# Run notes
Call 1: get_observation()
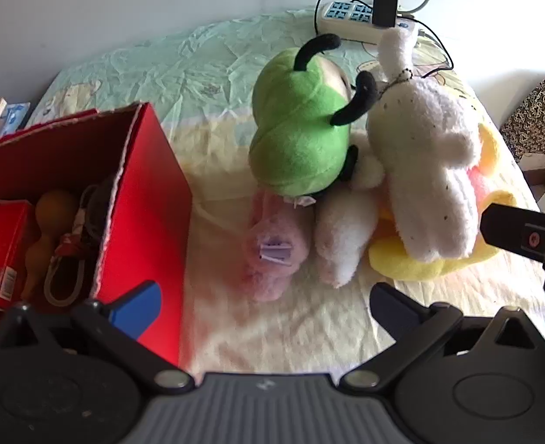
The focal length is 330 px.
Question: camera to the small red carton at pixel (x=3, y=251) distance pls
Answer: ~26.9 cm

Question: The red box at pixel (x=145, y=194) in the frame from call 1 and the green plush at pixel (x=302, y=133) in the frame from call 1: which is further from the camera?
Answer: The red box

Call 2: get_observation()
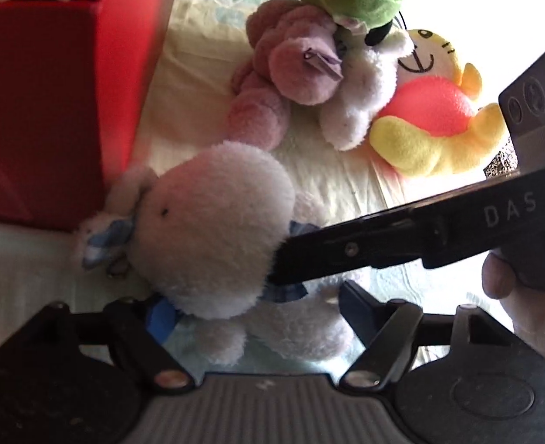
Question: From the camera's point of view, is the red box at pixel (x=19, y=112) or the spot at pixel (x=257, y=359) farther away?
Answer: The spot at pixel (x=257, y=359)

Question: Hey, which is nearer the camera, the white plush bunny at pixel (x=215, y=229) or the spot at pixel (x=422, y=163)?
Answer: The white plush bunny at pixel (x=215, y=229)

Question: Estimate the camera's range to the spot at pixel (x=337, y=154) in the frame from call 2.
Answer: ~25.1 cm

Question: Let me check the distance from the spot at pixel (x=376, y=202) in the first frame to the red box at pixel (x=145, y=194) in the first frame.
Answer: ~16.3 cm

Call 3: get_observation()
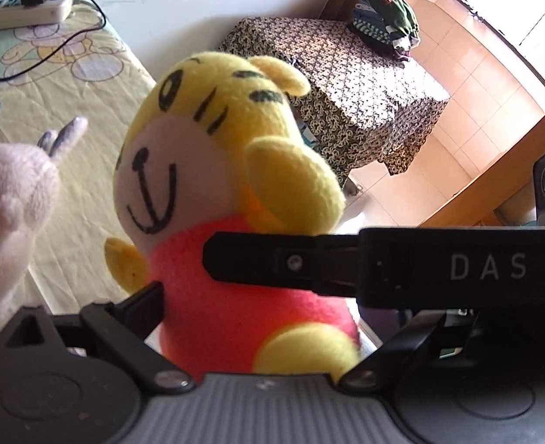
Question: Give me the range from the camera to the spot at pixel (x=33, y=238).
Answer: ~17.9 cm

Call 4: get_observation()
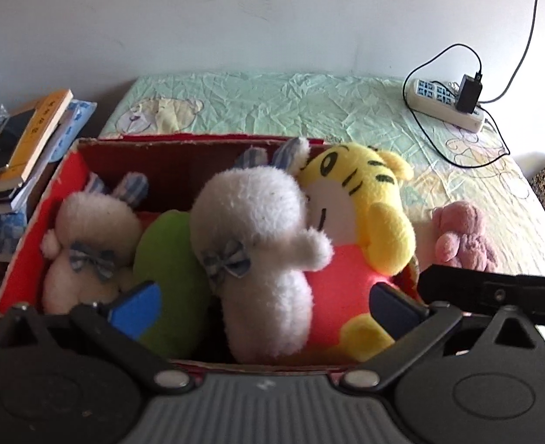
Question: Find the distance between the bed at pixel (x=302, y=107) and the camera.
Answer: ~54.8 cm

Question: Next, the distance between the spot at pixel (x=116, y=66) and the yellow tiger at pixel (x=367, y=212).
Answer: ~65.6 cm

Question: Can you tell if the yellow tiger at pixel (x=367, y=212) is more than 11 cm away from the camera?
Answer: Yes

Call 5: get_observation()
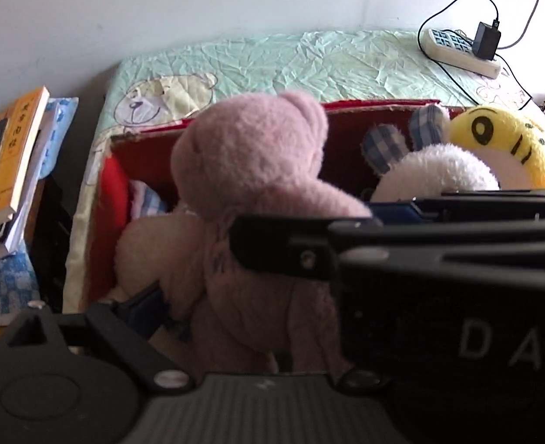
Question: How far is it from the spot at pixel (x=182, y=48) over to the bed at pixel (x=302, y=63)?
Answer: ~21.8 cm

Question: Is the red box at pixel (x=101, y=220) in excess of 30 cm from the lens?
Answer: No

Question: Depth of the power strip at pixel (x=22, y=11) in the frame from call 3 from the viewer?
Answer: ~28.0 cm

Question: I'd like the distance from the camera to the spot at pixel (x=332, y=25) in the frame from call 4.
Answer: ~55.7 cm

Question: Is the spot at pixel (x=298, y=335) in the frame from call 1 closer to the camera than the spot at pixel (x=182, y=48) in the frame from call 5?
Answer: Yes

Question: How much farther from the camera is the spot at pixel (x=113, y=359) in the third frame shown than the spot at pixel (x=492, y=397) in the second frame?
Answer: 2.2 cm

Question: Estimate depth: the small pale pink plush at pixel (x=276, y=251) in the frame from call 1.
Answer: ~20.3 cm

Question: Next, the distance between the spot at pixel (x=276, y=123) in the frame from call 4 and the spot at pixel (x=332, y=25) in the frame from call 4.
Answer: ~26.0 cm

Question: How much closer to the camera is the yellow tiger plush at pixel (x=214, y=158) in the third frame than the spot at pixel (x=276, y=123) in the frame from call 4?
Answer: 39.6 cm

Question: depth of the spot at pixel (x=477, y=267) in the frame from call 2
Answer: ~25.4 cm

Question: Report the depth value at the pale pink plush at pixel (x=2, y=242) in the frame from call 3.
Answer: ~14.7 cm

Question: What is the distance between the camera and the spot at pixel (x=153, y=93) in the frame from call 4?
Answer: ~56.9 cm

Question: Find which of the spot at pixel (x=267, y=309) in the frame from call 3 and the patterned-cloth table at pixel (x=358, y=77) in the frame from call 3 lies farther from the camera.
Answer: The patterned-cloth table at pixel (x=358, y=77) in the frame from call 3

